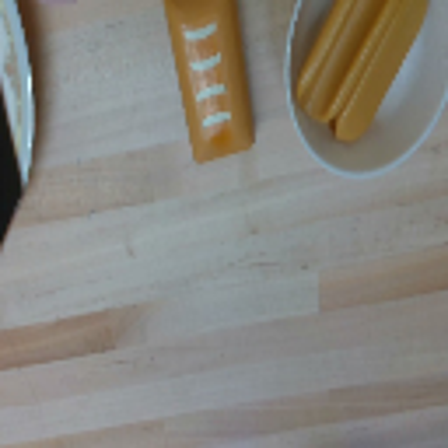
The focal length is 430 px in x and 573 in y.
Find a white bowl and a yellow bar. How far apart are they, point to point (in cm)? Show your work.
White bowl: pixel (407, 110), depth ≈ 31.4 cm
Yellow bar: pixel (211, 75), depth ≈ 29.1 cm
Offset in the image plane ≈ 14.1 cm
Depth offset = 31.4 - 29.1 = 2.3 cm
Total distance = √(offset in the image plane² + depth offset²) = √(14.1² + 2.3²) = 14.3 cm
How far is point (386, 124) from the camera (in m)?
0.319
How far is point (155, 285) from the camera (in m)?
0.366
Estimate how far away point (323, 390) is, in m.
0.404
